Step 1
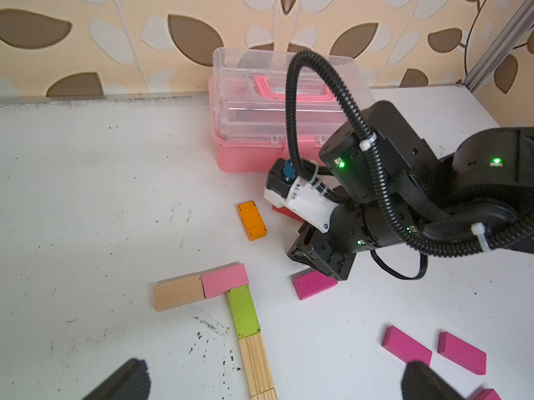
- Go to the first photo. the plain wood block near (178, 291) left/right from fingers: 12.5cm to the left.
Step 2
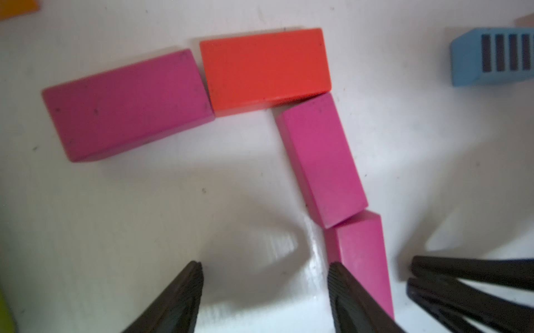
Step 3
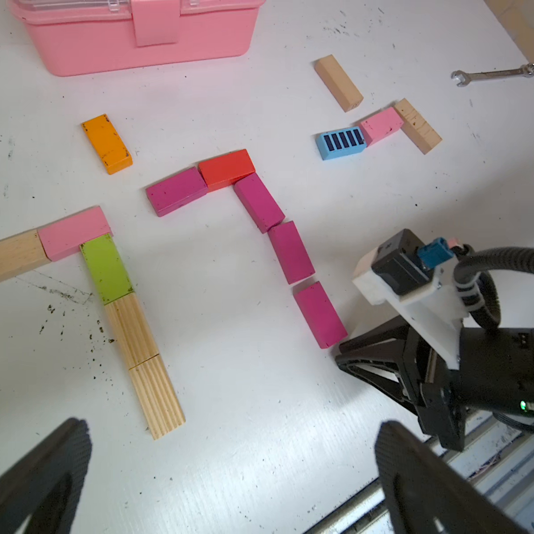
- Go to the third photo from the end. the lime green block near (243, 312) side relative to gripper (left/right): Left.
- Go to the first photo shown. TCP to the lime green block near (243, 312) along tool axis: 19.0cm.
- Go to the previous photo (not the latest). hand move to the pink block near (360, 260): 5.0cm to the right, then 0.1cm up, then 0.5cm forward.
